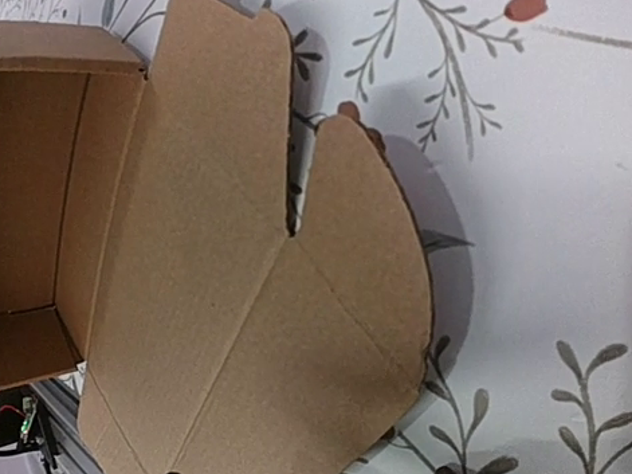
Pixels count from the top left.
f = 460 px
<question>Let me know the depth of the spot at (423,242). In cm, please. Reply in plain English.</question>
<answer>Along the camera's viewing axis, the spot at (423,242) is 8.8 cm out.</answer>
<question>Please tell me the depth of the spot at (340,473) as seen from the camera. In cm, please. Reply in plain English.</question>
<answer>The spot at (340,473) lies at roughly 10.7 cm from the camera.</answer>
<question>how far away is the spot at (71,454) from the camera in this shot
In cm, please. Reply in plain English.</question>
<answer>From the lens, the spot at (71,454) is about 32.2 cm away.</answer>
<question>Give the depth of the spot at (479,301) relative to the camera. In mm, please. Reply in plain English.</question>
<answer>The distance between the lens and the spot at (479,301) is 83 mm.</answer>
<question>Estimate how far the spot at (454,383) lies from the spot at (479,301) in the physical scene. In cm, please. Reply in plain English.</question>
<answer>The vector from the spot at (479,301) to the spot at (454,383) has a length of 1.9 cm.</answer>
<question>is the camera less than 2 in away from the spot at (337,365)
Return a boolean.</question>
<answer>false</answer>
